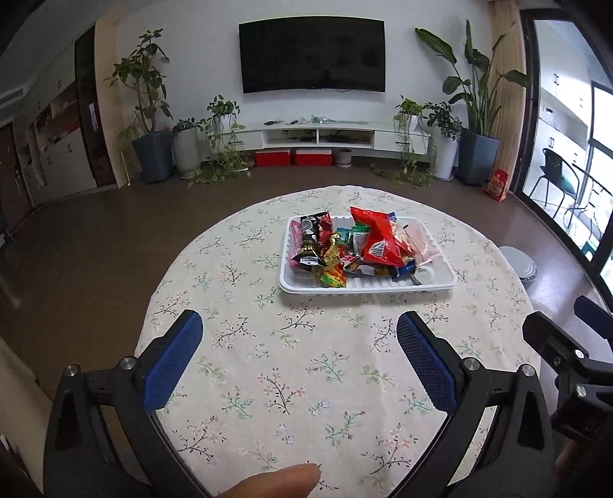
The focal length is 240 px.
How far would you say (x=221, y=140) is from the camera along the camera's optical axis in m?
1.895

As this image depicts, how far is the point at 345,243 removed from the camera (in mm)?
365

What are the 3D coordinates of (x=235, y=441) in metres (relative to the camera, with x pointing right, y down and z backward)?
(-0.066, 0.204, -0.176)

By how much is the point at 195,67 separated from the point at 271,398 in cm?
264.8

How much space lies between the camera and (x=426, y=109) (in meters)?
1.733

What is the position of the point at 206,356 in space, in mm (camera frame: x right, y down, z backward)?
(-119, 141, -264)

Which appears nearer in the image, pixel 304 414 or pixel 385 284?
pixel 304 414

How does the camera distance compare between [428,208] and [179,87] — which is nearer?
[428,208]

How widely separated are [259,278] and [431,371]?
0.326 m

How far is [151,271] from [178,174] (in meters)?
1.539

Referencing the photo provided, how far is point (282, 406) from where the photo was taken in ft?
0.703

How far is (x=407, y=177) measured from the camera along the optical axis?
1852 mm

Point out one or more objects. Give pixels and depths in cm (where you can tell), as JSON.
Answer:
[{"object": "white tray", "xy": [368, 285]}, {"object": "red bag", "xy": [377, 237], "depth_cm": 35.0}, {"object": "round worktop", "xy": [268, 383], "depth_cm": 23.8}]

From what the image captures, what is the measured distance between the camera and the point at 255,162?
2.210 meters

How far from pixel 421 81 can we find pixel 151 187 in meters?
2.932

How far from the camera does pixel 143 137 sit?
5.942 feet

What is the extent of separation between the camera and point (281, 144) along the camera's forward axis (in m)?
2.059

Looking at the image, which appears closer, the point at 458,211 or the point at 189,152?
the point at 458,211
